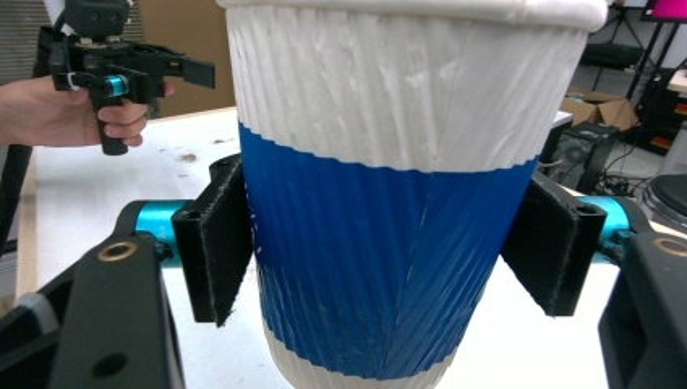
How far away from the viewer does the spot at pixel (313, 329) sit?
78 mm.
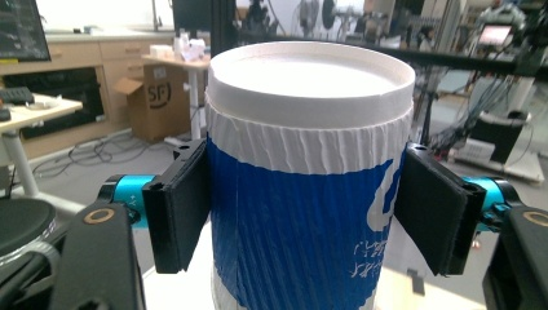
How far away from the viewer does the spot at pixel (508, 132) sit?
2206 mm.
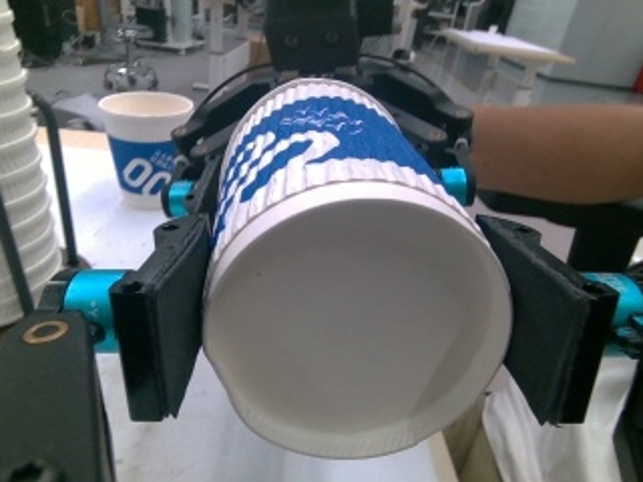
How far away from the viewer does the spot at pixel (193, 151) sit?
186 mm.
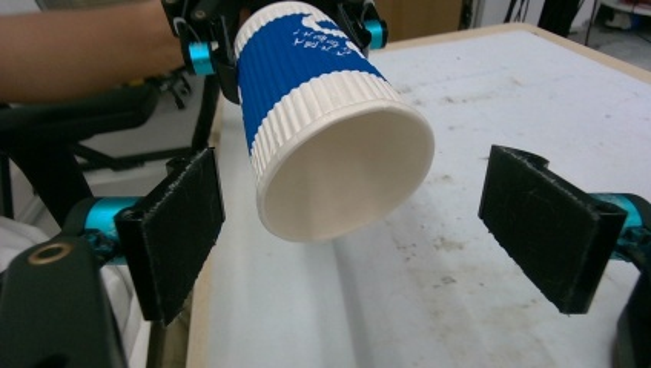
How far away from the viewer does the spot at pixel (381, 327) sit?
205 mm.
